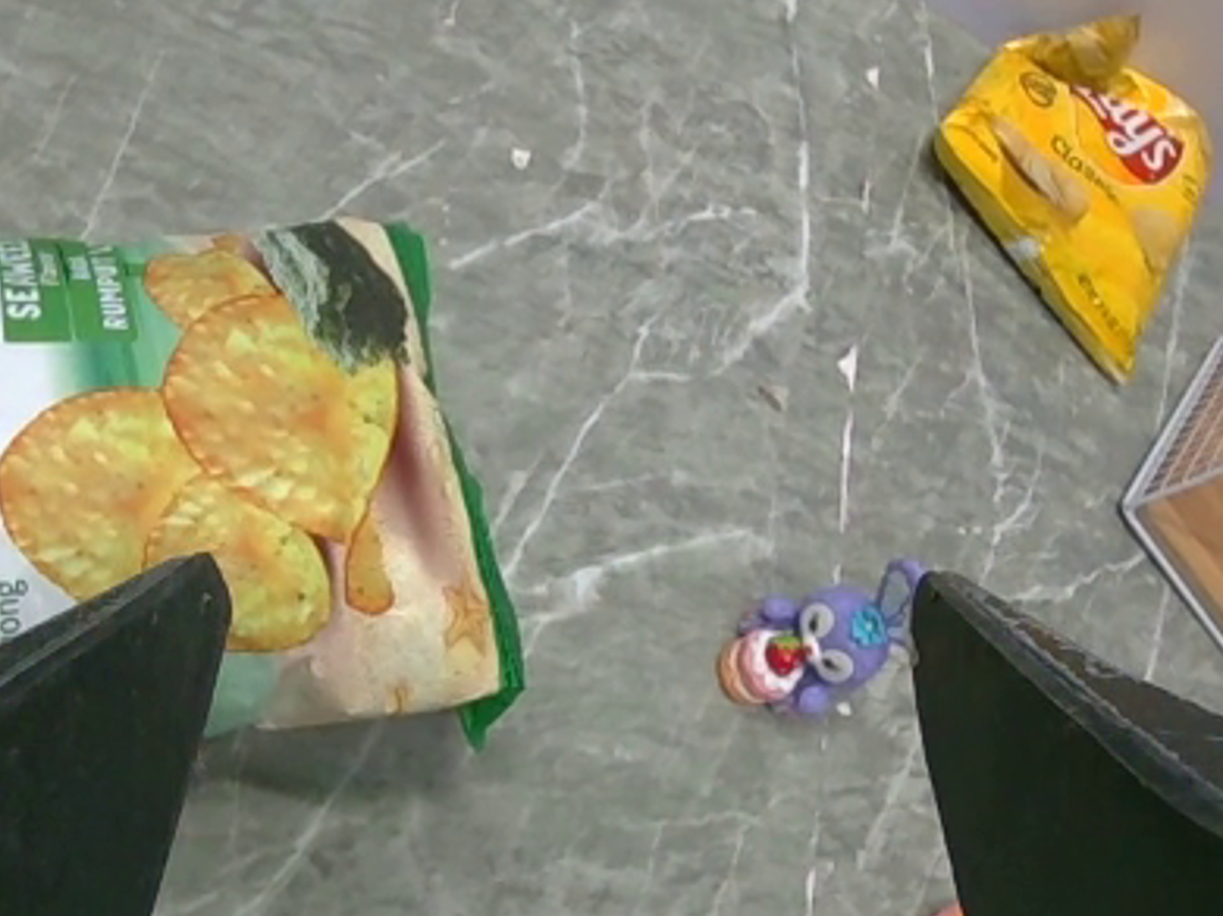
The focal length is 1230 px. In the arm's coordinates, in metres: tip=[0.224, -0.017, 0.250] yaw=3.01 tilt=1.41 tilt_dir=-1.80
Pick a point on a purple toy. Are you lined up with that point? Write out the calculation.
Purple toy: pixel (807, 654)
Spot straight below the gripper: (124, 866)
Offset right in the picture: about 0.211 m
Offset up in the picture: about 0.089 m
Picture right, in the arm's axes = (cos(yaw), sin(yaw)) = (cos(3.01), sin(3.01)) = (-0.991, 0.131)
Picture up, in the arm's axes = (-sin(yaw), cos(yaw)) = (-0.131, -0.991)
Move = offset right * picture right + offset up * picture up = 0.211 * (-0.991, 0.131) + 0.089 * (-0.131, -0.991) = (-0.221, -0.061) m
Goal = tip + move = (0.224, -0.017) + (-0.221, -0.061) = (0.003, -0.078) m
Length of the move = sqrt((-0.221)^2 + (-0.061)^2) = 0.229 m
Lined up (within 0.02 m)? 0.229 >= 0.02, so no
